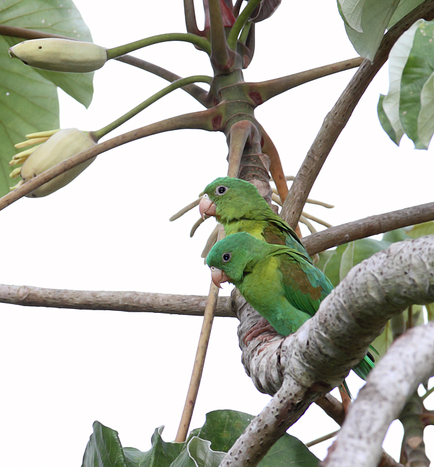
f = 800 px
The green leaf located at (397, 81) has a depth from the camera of 0.577 metres.
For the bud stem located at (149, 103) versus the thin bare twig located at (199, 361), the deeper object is the bud stem.
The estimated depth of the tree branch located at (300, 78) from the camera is 0.740 metres.
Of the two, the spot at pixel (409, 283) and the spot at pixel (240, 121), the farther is the spot at pixel (240, 121).
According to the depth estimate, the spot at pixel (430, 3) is 0.649 metres from the camera.
